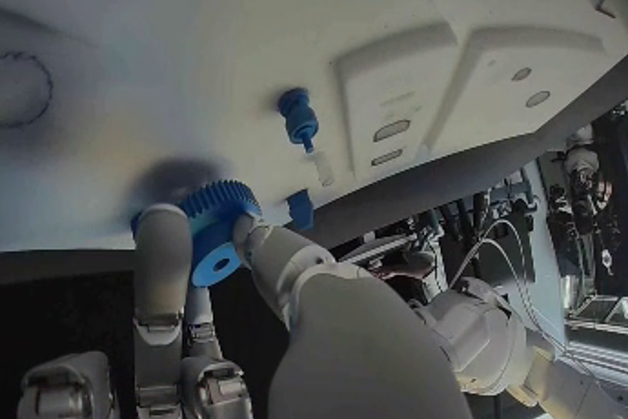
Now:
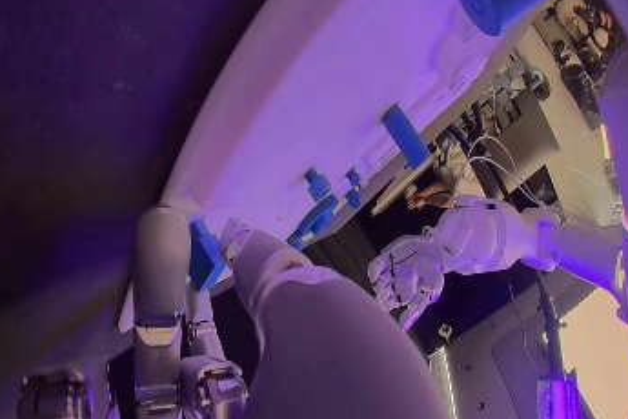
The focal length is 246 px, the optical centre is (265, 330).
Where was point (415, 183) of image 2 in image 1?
[382, 257]
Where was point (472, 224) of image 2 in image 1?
[490, 331]
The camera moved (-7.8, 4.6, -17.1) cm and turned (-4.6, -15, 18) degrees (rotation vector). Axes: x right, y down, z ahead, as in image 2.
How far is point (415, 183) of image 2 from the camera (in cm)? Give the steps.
Same point in image 1: (382, 257)
Lens distortion: too large to triangulate
Depth by eye ≈ 161.2 cm
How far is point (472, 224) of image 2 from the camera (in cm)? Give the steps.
Same point in image 1: (490, 331)
Lens distortion: too large to triangulate
Depth by eye ≈ 29.2 cm
